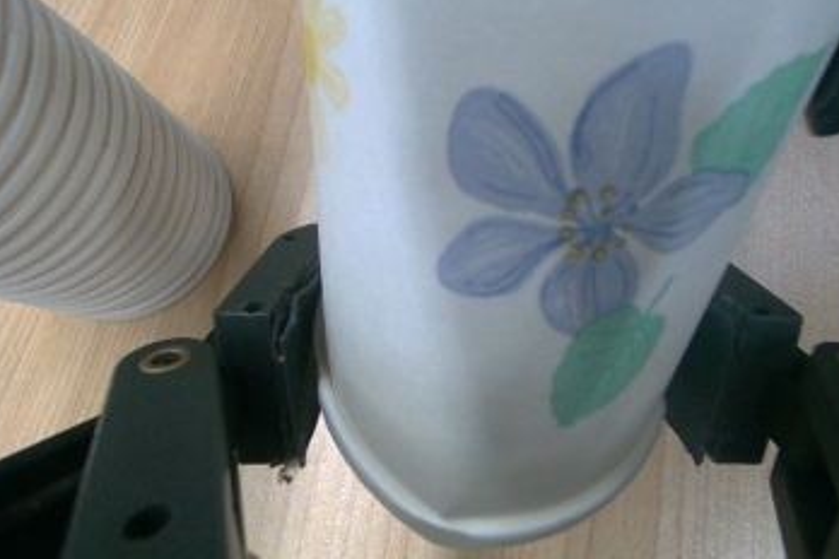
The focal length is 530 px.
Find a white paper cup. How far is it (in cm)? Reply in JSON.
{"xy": [87, 189], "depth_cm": 12.1}
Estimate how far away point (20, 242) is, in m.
0.115
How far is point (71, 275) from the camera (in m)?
0.132
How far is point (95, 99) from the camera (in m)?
0.121
